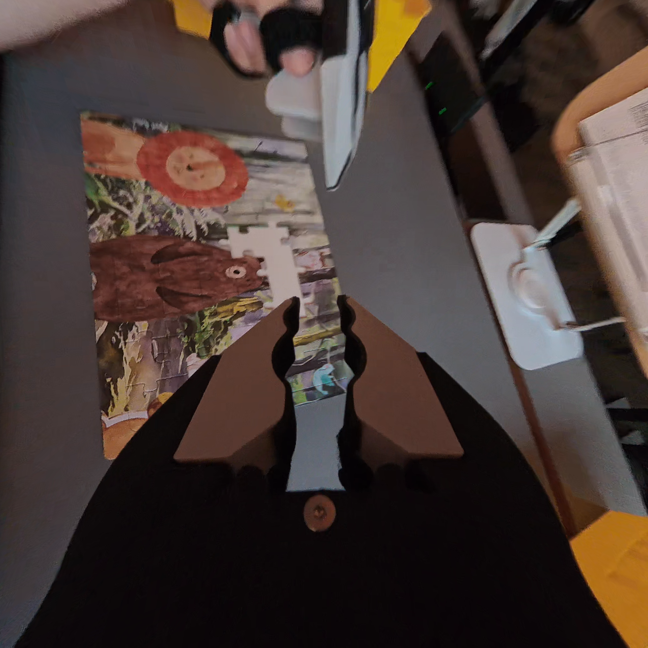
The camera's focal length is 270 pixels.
- distance point <242, 34> and point <34, 215>
In m, please.
- 0.209 meters
- Work out whether point <564, 420> or point <34, 215> is the more distant one.
- point <564, 420>
- Let me know the depth of point <542, 250>. In m, please.
- 0.451 meters
- Is point <225, 365> in excess of 0.05 meters from the lens?
- yes
